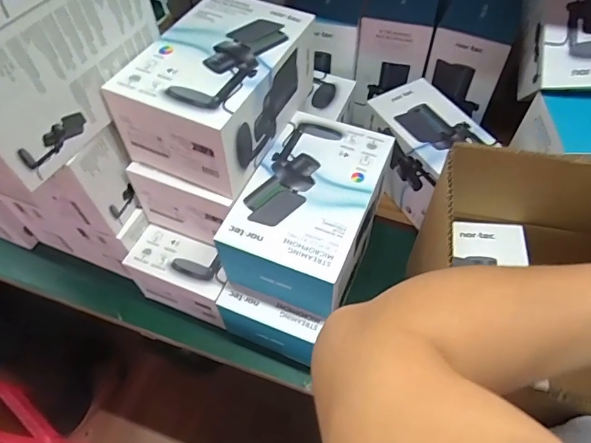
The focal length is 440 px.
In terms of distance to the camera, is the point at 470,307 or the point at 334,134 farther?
the point at 334,134

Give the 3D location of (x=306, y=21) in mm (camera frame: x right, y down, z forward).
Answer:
(14, -251, 547)

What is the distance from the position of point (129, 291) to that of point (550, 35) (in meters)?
0.707

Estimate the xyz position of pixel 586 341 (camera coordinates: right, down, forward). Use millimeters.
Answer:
(192, 79, 288)

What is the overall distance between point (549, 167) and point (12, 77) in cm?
53.9

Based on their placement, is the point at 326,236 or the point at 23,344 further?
the point at 23,344

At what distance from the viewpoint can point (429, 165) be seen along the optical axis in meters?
0.628

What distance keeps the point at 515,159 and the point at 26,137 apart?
49.9 centimetres

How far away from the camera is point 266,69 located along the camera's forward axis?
0.486 metres

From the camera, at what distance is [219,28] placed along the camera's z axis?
53.5cm

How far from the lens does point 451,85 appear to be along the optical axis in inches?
28.95

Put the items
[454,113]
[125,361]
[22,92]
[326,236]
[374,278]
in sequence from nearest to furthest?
[22,92] < [326,236] < [454,113] < [374,278] < [125,361]

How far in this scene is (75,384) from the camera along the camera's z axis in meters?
1.316

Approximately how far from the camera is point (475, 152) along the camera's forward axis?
1.545 ft

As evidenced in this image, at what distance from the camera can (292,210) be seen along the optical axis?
526mm

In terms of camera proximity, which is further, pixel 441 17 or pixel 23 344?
pixel 23 344

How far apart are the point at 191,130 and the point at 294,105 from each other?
0.204 meters

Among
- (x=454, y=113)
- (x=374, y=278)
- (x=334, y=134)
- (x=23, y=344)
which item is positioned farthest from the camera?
(x=23, y=344)

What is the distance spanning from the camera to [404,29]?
680mm

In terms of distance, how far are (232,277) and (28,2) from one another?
14.32 inches

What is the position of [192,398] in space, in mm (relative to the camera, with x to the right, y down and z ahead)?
(-332, 573, 1452)

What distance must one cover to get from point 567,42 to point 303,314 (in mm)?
478

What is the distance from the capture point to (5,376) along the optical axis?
4.010ft
